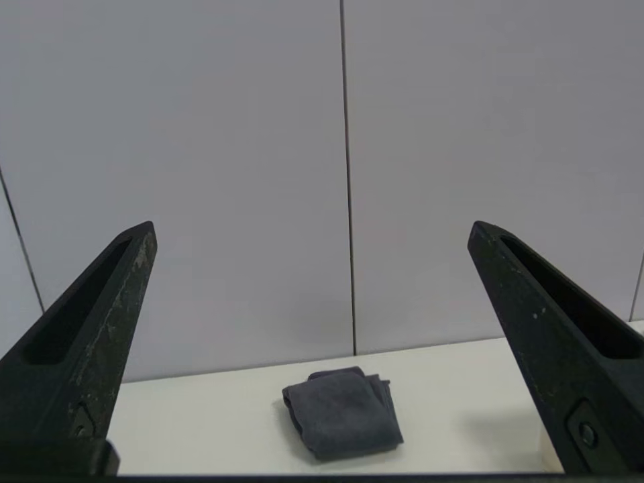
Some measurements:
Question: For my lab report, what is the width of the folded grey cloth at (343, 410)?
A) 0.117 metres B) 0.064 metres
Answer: A

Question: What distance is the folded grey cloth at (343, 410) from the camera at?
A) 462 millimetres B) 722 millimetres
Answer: A

